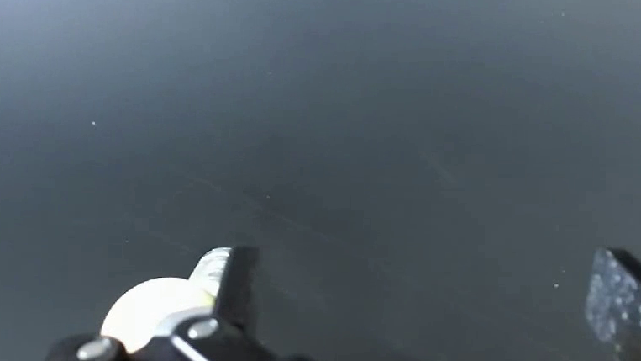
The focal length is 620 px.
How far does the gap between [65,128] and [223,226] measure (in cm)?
13.9

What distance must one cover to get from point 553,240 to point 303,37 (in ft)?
0.803

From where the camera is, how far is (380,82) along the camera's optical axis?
1.451ft

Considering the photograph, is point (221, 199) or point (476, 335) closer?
point (221, 199)

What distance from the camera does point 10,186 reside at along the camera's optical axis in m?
0.477

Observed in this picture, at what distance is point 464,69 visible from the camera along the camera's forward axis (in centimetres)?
43.8

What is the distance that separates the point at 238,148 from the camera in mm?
462

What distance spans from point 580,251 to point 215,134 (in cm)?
29.4

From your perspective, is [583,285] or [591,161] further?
[583,285]

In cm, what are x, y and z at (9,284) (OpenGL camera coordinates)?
(-25.8, -8.6, -50.5)

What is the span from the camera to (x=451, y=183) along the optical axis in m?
0.465

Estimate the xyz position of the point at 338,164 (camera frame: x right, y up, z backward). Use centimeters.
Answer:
(1.4, 1.2, -46.3)

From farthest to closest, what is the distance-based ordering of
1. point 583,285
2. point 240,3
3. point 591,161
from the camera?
1. point 583,285
2. point 591,161
3. point 240,3

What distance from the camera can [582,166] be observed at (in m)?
0.458

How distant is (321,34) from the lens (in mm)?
433

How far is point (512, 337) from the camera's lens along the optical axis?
0.506 meters

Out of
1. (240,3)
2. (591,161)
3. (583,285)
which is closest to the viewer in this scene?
(240,3)

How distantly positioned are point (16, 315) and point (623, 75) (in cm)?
51.1

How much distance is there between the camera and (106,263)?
49.6cm

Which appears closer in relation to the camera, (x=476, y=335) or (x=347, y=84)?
(x=347, y=84)

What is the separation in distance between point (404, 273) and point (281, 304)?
104mm

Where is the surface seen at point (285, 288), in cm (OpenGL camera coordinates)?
(-2.9, -8.8, -49.8)

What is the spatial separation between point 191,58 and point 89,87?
3.14 inches
